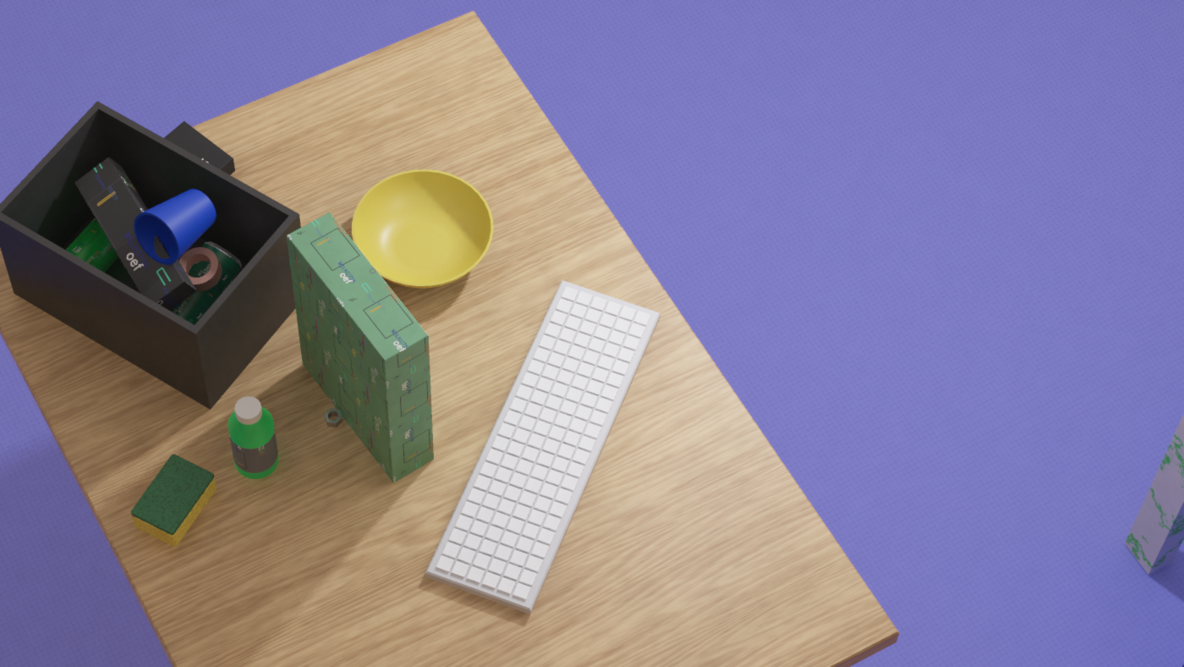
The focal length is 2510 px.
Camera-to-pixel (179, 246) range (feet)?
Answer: Approx. 9.6 feet
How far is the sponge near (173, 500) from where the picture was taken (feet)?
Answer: Approx. 9.5 feet
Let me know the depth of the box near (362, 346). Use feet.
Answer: Approx. 9.1 feet
